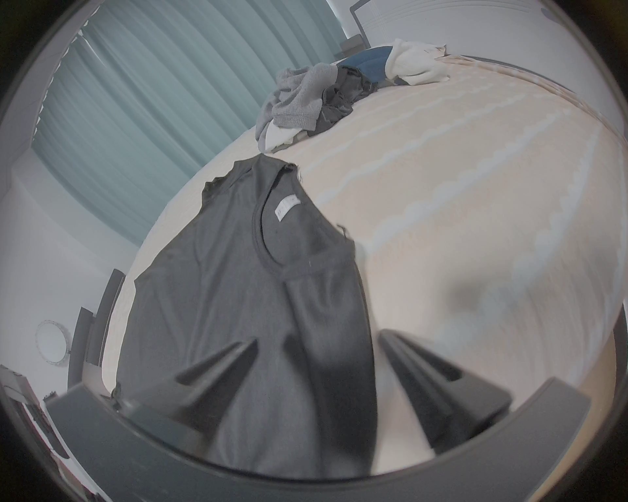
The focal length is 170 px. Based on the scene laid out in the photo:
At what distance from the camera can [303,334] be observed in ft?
0.305

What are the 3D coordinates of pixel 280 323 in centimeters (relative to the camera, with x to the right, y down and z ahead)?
(-2.2, 4.7, 10.6)

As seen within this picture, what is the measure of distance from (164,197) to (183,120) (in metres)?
0.832

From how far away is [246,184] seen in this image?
0.271 m

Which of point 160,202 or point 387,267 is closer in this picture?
point 387,267

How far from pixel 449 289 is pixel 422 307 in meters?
0.018

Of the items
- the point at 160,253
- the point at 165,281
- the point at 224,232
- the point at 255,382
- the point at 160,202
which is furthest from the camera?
the point at 160,202

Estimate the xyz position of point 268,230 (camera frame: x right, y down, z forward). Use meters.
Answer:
(-0.048, -0.021, 0.176)

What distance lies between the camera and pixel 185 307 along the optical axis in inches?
7.07

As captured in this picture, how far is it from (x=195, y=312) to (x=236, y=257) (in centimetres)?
8.2

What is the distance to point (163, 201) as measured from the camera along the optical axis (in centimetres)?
140.9

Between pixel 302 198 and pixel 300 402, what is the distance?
0.170m

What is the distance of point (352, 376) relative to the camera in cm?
7.3

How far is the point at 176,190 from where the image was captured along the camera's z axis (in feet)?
4.504

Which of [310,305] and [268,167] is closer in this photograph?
[310,305]

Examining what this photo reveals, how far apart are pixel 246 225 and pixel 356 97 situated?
396 mm

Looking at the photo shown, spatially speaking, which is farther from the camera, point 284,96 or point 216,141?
point 216,141

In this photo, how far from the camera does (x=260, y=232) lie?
0.586 feet

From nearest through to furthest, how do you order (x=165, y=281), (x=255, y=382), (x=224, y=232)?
(x=255, y=382), (x=224, y=232), (x=165, y=281)

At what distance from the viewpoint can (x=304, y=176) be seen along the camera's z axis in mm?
209

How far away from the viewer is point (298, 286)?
0.368 ft

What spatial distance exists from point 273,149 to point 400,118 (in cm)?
25.1

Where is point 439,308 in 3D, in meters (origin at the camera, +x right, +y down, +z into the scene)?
(0.066, 0.030, 0.074)
